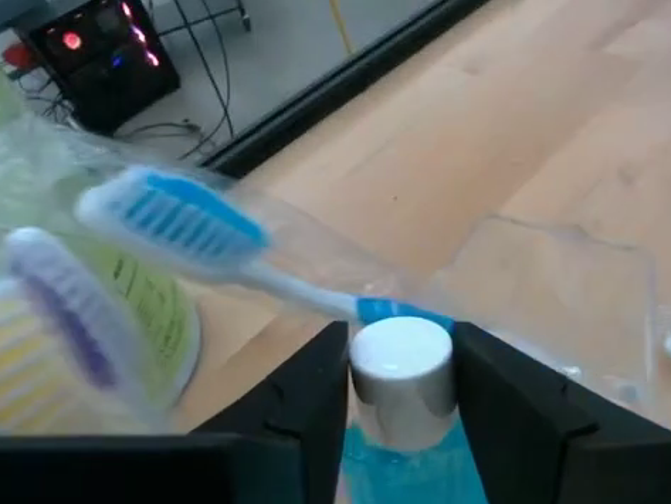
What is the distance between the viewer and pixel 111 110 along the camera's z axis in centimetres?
219.2

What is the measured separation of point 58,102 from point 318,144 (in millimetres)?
2383

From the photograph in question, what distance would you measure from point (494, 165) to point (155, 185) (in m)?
0.24

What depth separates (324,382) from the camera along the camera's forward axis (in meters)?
0.07

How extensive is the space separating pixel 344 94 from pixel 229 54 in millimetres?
2371

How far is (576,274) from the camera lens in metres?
0.22

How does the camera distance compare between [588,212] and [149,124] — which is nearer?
[588,212]

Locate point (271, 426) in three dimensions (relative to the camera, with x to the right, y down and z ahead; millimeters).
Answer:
(-8, 23, 61)

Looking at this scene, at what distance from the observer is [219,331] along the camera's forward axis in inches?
9.82

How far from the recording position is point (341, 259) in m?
0.26

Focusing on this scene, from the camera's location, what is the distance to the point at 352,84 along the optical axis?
0.36 metres

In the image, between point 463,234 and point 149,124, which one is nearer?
point 463,234

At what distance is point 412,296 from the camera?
23.5cm

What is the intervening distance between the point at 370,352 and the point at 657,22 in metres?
0.39

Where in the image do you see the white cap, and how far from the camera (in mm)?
[397, 351], 97 mm

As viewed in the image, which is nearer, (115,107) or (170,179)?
(170,179)

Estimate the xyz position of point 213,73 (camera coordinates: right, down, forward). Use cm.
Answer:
(-62.1, -91.3, 237.6)

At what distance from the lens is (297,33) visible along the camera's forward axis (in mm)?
2451
